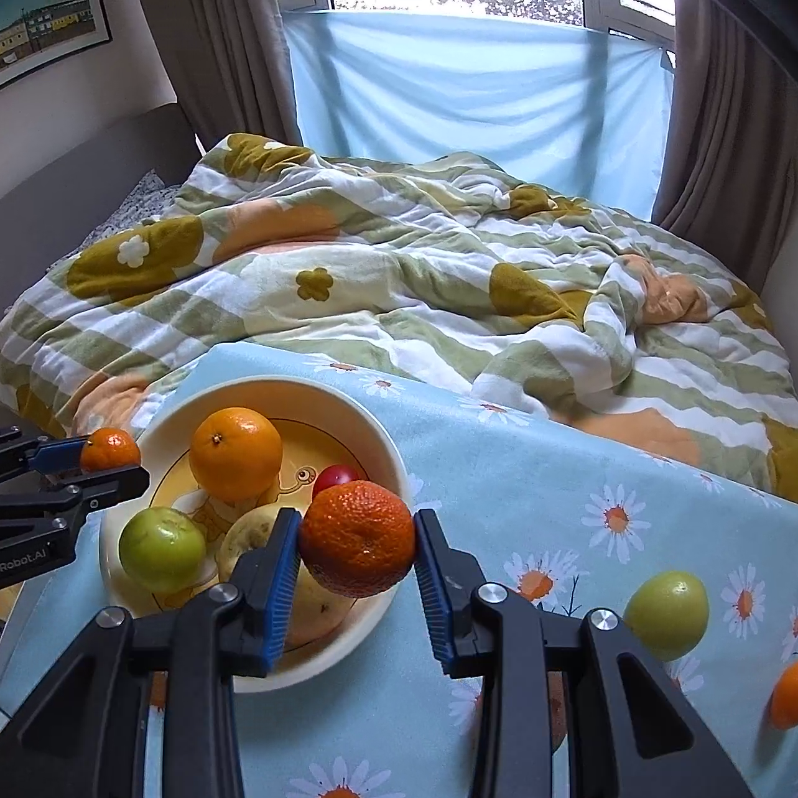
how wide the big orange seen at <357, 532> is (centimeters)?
3.4 centimetres
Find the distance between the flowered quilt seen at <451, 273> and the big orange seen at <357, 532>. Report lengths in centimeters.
58.8 centimetres
